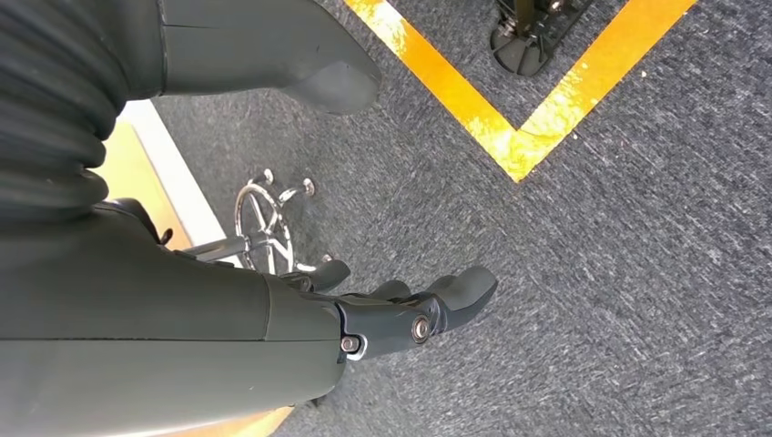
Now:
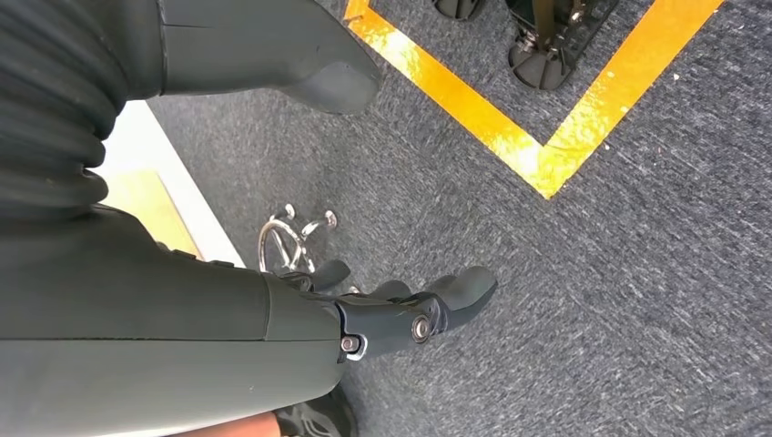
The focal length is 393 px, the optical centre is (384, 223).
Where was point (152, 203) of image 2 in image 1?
[127, 158]
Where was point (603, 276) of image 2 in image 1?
[560, 259]
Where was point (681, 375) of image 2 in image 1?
[620, 353]
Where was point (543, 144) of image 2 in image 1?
[516, 128]
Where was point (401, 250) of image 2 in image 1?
[375, 222]
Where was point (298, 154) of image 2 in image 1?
[279, 119]
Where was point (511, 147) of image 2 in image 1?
[486, 129]
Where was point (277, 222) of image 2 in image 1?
[255, 186]
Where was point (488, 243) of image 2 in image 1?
[458, 221]
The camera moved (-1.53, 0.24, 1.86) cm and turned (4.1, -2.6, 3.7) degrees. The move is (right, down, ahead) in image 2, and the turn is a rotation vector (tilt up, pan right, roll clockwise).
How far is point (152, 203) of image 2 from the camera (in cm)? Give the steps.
Same point in image 1: (127, 158)
Lens distortion: small
Without the rotation = (127, 158) rotated by (-4.1, 2.6, -3.7) degrees = (151, 203)
Shift in x = 151 - 152 = -1 px, too small to triangulate
Depth ≈ 158.3 cm
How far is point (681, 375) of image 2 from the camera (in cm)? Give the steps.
Same point in image 1: (620, 353)
Lens distortion: small
Without the rotation = (620, 353) rotated by (-4.1, 2.6, -3.7) degrees = (661, 372)
Shift in x = 661 - 681 = -20 px
Pixels from centre = 661 - 384 = 277 px
Depth = (focal length * move right - pixels from centre * move ahead) / shift = (393 * (-1.53) - 277 * 1.86) / (-20) = (-601.29 - 515.22) / (-20) = -1116.51 / (-20) = 55.8 cm
